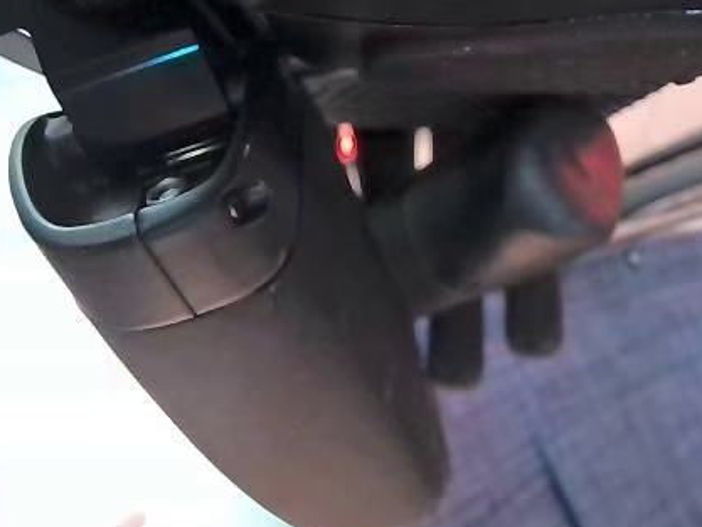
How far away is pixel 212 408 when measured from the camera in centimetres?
6.9

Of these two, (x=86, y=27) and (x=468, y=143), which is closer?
(x=86, y=27)

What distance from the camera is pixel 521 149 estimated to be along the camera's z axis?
75mm

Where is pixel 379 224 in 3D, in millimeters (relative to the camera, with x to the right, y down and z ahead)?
(6, -8, 100)

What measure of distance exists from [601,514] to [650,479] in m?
0.049

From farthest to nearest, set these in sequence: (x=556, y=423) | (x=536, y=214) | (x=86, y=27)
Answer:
1. (x=556, y=423)
2. (x=536, y=214)
3. (x=86, y=27)

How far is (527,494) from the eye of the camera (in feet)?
0.750

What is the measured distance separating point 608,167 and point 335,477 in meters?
0.067

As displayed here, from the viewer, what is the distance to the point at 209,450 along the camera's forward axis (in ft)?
0.249

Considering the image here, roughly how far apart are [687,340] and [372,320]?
0.355 m

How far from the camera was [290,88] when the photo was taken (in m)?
0.059

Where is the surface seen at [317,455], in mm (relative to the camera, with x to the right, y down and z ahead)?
(-5, 29, 78)

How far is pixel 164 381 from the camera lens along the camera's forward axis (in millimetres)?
65

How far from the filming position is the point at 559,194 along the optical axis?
2.91 inches

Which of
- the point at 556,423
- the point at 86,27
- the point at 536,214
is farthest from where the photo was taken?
the point at 556,423

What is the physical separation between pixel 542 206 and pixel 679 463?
0.289m

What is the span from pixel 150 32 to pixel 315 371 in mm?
41

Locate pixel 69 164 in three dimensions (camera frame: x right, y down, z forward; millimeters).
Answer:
(-29, -10, 58)

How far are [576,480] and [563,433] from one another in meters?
0.023

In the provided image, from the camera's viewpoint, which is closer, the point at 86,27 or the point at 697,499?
the point at 86,27

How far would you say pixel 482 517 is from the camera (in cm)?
21.3

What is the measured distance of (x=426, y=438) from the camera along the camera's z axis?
87 mm

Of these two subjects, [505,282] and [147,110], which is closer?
[147,110]
